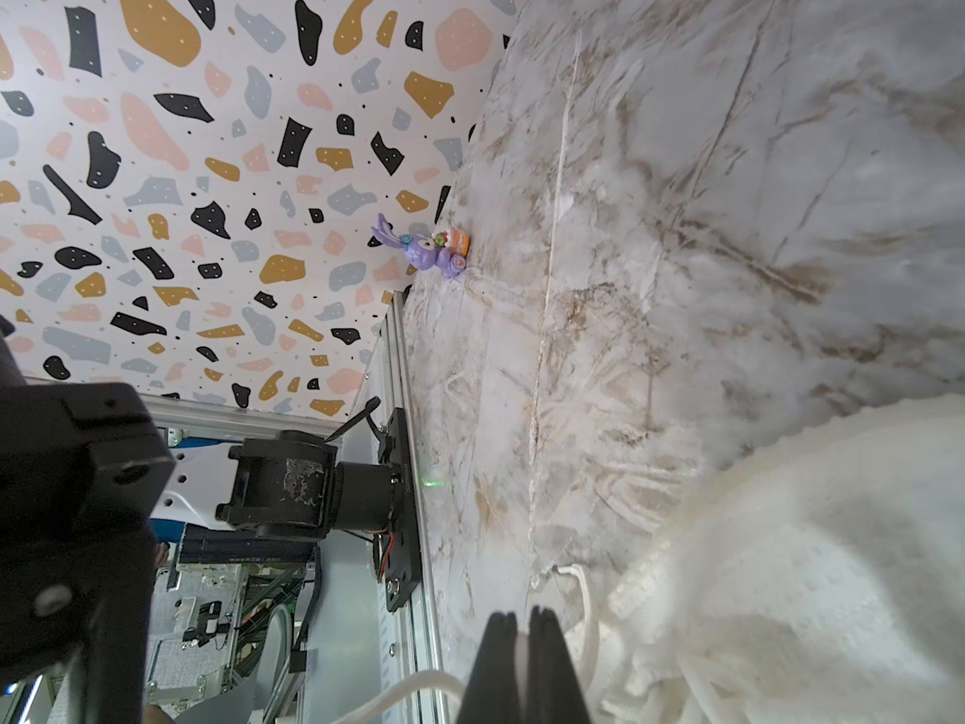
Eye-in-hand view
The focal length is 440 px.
In a horizontally flipped, selfie-style version of this photo, is the shoe near 892,577 on the right or left?
Answer: left
To get the small purple toy near 425,254 sliding toward the shoe near 892,577, which side of it do I hit, right or left, camera view?
Answer: left
On which side of the small purple toy near 425,254, right or left as the camera sees it, should a brace go so it doesn't tip when the gripper pulls it sideways?
Answer: right
If detections are sorted by top-left-origin y in ascending order, which comes first, the small purple toy near 425,254 or the shoe near 892,577?
Answer: the small purple toy
